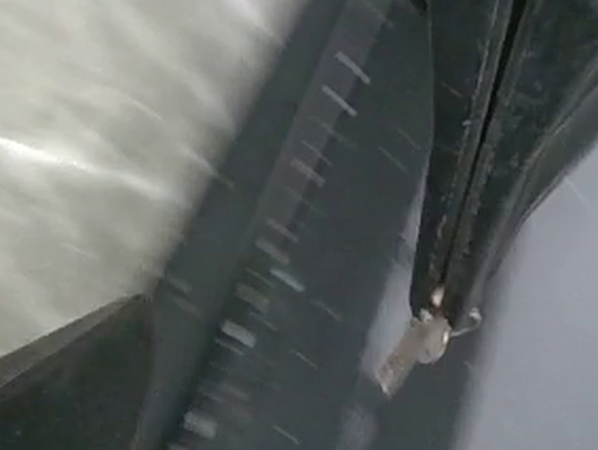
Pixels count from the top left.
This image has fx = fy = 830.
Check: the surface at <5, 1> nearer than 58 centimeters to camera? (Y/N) Y.
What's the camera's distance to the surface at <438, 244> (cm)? The surface at <438, 244> sits about 16.0 centimeters away.
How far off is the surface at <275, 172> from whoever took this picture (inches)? Close to 14.3 inches.
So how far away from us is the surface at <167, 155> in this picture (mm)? I'd say 343 millimeters.
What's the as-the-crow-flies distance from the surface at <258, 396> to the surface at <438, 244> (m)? Just about 0.189 meters.
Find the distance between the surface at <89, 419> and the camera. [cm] The camera is 12.8 centimeters from the surface at <89, 419>.
